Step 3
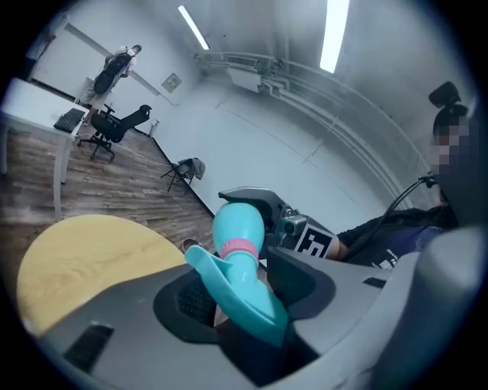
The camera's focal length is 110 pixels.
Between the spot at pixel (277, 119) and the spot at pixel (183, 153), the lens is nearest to the spot at pixel (277, 119).
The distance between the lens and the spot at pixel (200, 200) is 2.91 meters.
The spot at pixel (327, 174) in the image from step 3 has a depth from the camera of 2.17 meters.
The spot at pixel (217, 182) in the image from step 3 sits 2.82 meters from the camera.
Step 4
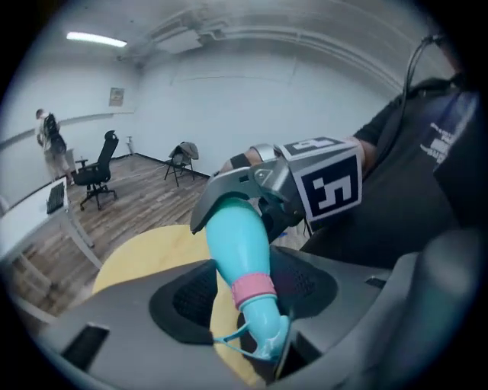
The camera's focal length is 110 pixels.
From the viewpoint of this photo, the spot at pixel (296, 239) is 1.66 meters away.
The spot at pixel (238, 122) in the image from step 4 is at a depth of 2.17 meters.
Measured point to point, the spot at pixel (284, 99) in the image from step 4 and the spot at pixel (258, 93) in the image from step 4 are 0.50 meters apart.
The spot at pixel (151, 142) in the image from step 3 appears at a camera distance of 3.44 meters.
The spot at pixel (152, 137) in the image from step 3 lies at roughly 3.73 meters from the camera.
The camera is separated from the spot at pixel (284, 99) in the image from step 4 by 1.75 meters.
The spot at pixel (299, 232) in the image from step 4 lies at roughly 1.81 meters from the camera.
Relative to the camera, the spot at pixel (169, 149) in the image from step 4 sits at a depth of 2.93 meters.
